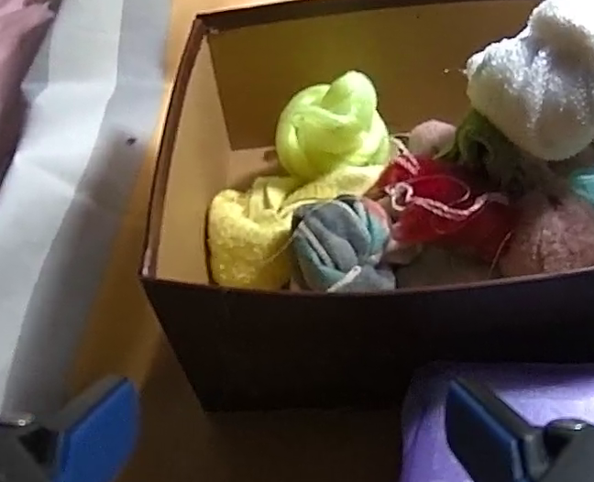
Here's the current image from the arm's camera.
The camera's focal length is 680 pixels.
- point <506, 205> depth estimate: 32 centimeters
- true distance point <87, 319> to point <75, 384>: 5 centimeters
- point <531, 163> distance from point <253, 282>: 16 centimeters
- measured depth of point <87, 319>: 41 centimeters
- farthest of point <531, 163> and point <75, 384>: point <75, 384>
